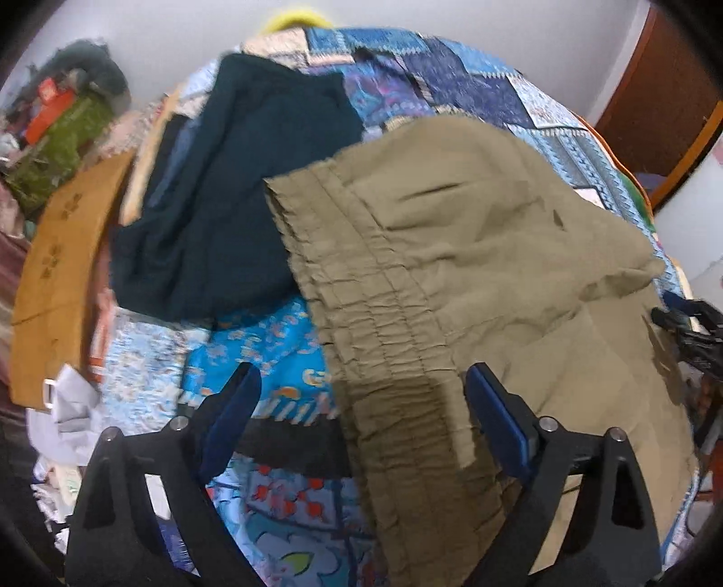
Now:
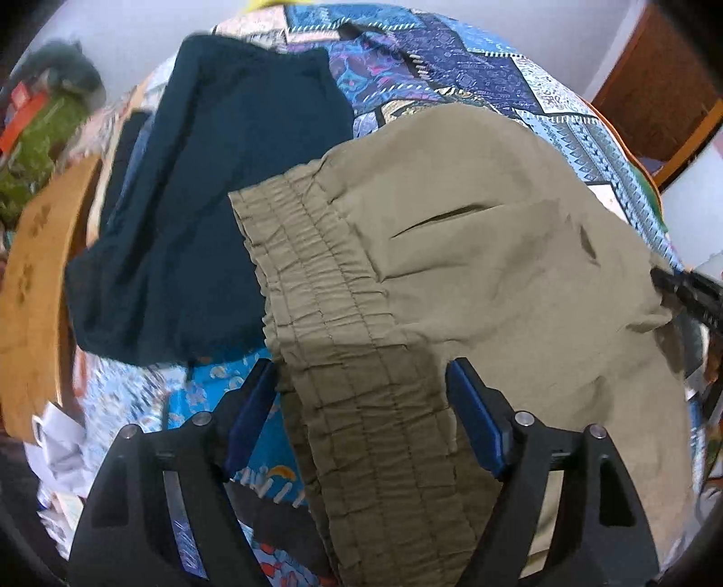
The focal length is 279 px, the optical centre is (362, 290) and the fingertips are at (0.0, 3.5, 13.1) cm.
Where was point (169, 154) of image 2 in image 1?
[211, 149]
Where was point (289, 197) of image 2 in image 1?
[312, 181]
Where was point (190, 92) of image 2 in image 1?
[229, 102]
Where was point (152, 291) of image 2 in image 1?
[190, 256]
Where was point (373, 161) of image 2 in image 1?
[378, 157]
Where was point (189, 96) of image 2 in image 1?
[227, 105]
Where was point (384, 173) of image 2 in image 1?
[387, 164]
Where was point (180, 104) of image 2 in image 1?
[220, 111]
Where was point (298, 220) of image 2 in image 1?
[320, 197]
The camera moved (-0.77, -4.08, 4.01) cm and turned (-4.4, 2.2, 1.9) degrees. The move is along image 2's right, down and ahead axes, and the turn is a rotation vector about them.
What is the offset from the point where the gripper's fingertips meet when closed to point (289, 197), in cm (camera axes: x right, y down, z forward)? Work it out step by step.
Match in image 1: (312, 181)
Lens distortion: too large to triangulate
Estimated depth ≈ 14.5 cm
Right of the camera ≈ -4.1 cm
Down from the camera ≈ -5.2 cm
From the fingertips = (right, down, depth) − fingertips = (-4.1, -5.2, 14.5) − (0.0, 3.5, 13.1) = (-4.1, -8.7, 1.4) cm
Between the fingers? no
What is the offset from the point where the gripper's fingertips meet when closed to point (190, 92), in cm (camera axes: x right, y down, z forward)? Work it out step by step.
Match in image 1: (229, 102)
Lens distortion: too large to triangulate
Estimated depth ≈ 16.4 cm
Right of the camera ≈ -15.4 cm
Down from the camera ≈ -17.7 cm
From the fingertips = (right, down, depth) − fingertips = (-15.4, -17.7, 16.4) − (0.0, 3.5, 13.1) = (-15.4, -21.2, 3.3) cm
Between the fingers? no
